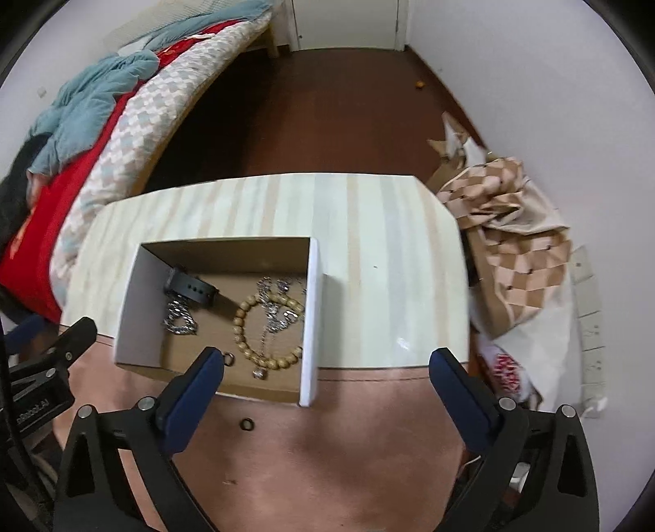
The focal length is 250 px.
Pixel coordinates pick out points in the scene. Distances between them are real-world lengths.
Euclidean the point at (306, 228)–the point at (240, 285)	9.1 cm
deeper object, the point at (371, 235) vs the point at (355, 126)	the point at (355, 126)
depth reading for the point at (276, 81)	117.1 cm
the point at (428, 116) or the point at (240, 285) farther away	the point at (428, 116)
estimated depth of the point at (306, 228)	26.4 cm
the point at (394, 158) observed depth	87.5 cm
